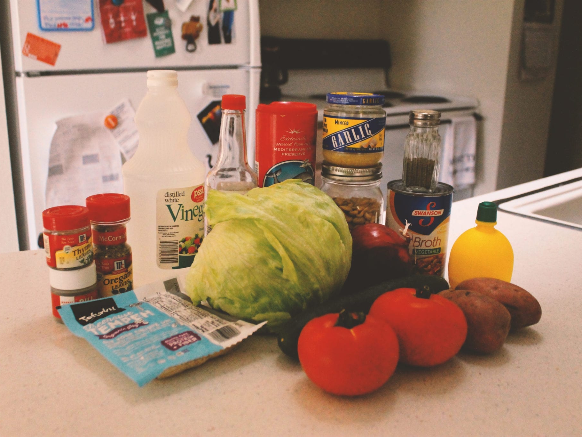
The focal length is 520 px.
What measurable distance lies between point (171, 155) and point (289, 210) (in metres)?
0.24

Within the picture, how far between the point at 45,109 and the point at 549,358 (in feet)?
5.30

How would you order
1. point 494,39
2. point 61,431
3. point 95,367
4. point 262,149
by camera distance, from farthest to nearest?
point 494,39, point 262,149, point 95,367, point 61,431

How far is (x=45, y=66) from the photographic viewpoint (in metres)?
1.65

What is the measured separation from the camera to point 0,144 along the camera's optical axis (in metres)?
1.71

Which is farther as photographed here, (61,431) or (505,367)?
(505,367)

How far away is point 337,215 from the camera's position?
705 millimetres

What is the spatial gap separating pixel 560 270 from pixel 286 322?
0.55 meters

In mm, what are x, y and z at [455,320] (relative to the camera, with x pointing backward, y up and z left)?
(-602, -117, -189)

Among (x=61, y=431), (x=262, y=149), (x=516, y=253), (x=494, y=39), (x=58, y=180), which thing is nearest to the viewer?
(x=61, y=431)

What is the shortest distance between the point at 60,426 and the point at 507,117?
9.45 feet

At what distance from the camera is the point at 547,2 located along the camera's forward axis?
9.69ft

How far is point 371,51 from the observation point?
125 inches

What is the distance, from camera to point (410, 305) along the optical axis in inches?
23.8

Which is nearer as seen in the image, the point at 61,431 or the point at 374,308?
the point at 61,431

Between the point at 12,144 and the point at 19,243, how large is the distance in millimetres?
358

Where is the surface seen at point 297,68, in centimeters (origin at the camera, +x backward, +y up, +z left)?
(-285, 82, -4)

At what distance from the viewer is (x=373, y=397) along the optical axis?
56 cm

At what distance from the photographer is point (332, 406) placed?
54 centimetres

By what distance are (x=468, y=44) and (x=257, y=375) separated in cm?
276

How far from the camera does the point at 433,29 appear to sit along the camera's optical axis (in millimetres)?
3041

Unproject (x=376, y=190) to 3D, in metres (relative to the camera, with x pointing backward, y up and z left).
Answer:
(-0.85, 0.04, -0.14)

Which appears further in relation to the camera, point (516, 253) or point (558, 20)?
point (558, 20)
